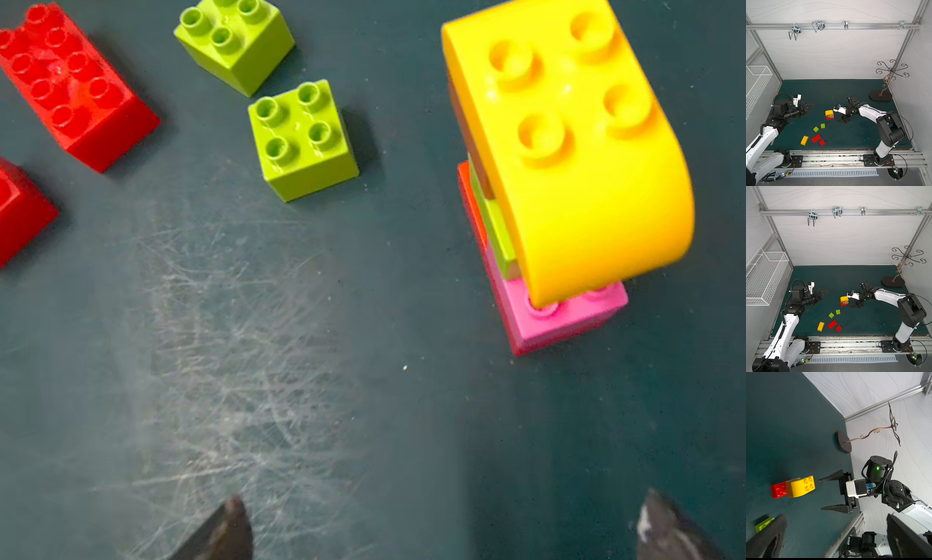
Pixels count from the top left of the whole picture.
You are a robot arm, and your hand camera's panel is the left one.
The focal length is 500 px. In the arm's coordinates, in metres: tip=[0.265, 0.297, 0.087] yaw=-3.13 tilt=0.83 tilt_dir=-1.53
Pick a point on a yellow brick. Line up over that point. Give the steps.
Yellow brick: pixel (565, 131)
Spot straight below the gripper: (438, 498)
Error right in the picture: about 0.026 m
Error up in the picture: about 0.067 m
Picture right, in the arm's axes = (cos(yaw), sin(yaw)) = (cos(-3.13), sin(-3.13)) = (-1.000, -0.012)
Picture up, in the arm's axes = (-sin(yaw), cos(yaw)) = (0.012, -1.000)
Move = error right * picture right + error up * picture up = 0.026 * (-1.000, -0.012) + 0.067 * (0.012, -1.000) = (-0.025, -0.067) m
New position = tip + move = (0.265, 0.297) + (-0.025, -0.067) = (0.240, 0.230) m
Length of the move = sqrt((-0.025)^2 + (-0.067)^2) = 0.072 m
Lined up already (within 0.02 m)? 0.072 >= 0.02, so no
